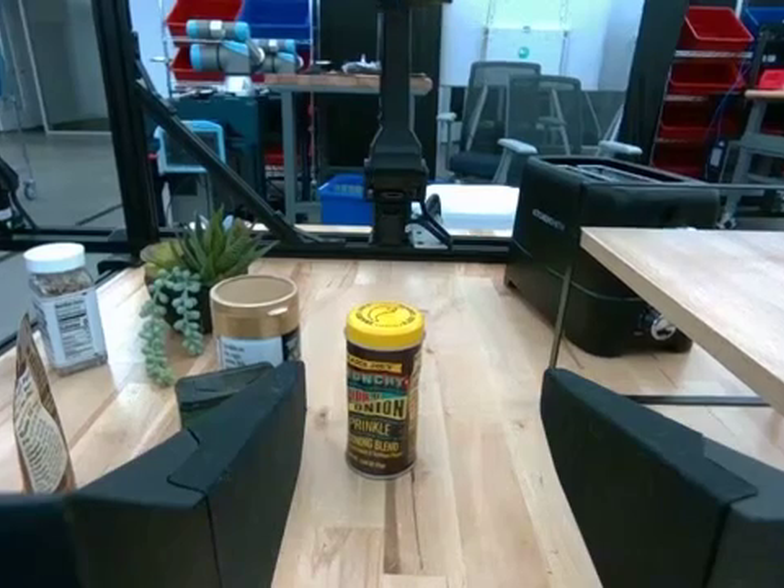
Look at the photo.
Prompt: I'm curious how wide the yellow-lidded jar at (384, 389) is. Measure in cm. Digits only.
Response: 4.4

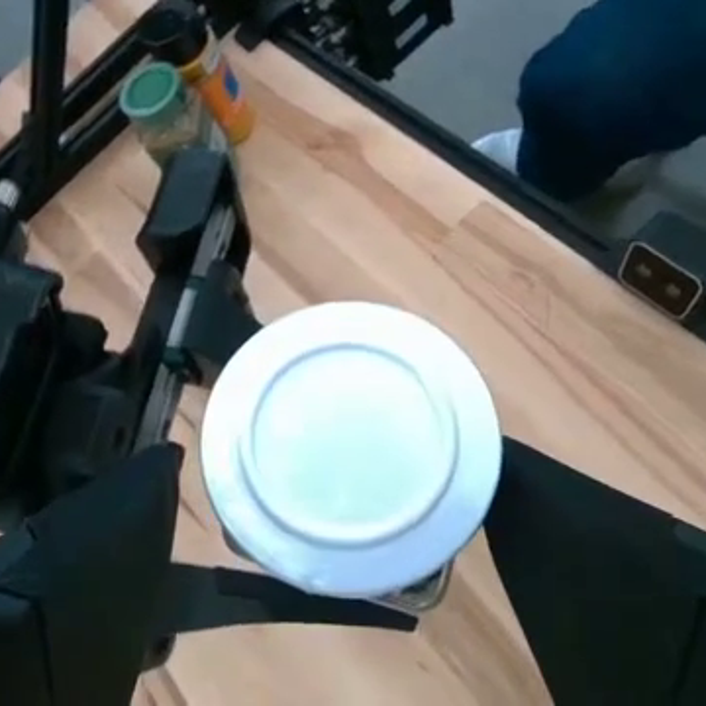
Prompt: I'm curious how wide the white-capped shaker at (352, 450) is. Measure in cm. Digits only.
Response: 4.4

